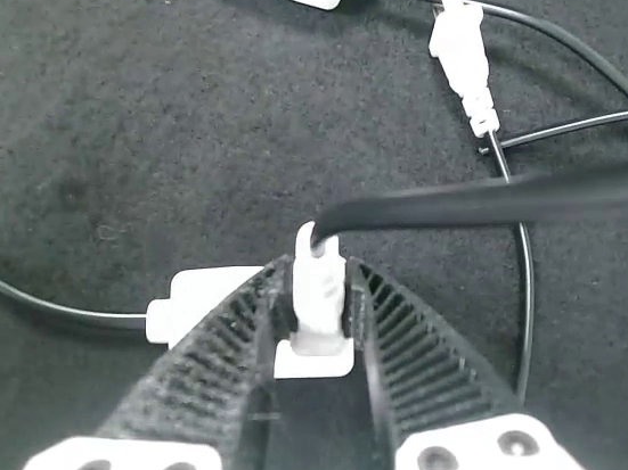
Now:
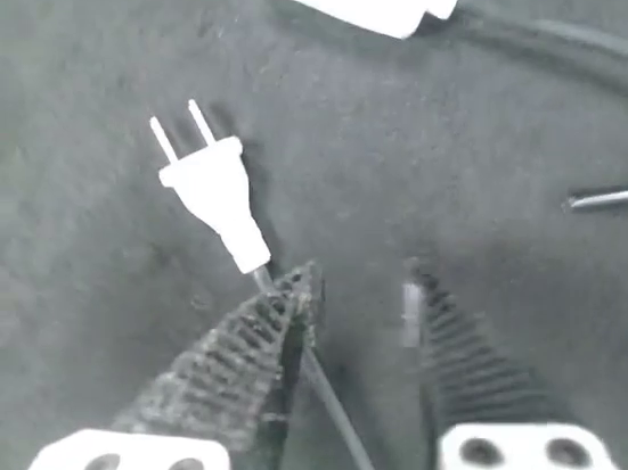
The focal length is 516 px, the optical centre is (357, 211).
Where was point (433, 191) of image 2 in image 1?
[352, 137]
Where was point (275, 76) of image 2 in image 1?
[211, 37]
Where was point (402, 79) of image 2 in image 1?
[325, 43]
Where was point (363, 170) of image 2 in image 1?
[287, 117]
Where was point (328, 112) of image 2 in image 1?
[257, 67]
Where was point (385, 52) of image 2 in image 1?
[310, 23]
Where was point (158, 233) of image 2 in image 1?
[78, 171]
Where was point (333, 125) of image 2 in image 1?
[261, 78]
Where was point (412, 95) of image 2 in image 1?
[332, 56]
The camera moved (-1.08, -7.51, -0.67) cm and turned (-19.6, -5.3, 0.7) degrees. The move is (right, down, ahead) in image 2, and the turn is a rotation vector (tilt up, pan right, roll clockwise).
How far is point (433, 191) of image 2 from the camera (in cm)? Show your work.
In image 1: (352, 137)
Lens distortion: small
With the camera's turn undone = (352, 137) rotated by (19.6, 5.3, -0.7) degrees = (400, -62)
Parallax in y = -62 − 191 = -253 px
Pixels from centre = -62 − 211 = -273 px
Depth = (focal length × move down − pixels from centre × move ahead) ÷ parallax = (516 × (-7.51) − (-273) × (-0.67)) ÷ (-253) = (-3875.16 − 182.91) ÷ (-253) = -4058.07 ÷ (-253) = 16.0 cm
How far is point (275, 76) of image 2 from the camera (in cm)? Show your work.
In image 1: (211, 37)
Lens distortion: small
With the camera's turn undone = (211, 37) rotated by (19.6, 5.3, -0.7) degrees = (234, -186)
Parallax in y = -186 − 76 = -262 px
Pixels from centre = -186 − 211 = -397 px
Depth = (focal length × move down − pixels from centre × move ahead) ÷ parallax = (516 × (-7.51) − (-397) × (-0.67)) ÷ (-262) = (-3875.16 − 265.99) ÷ (-262) = -4141.15 ÷ (-262) = 15.8 cm
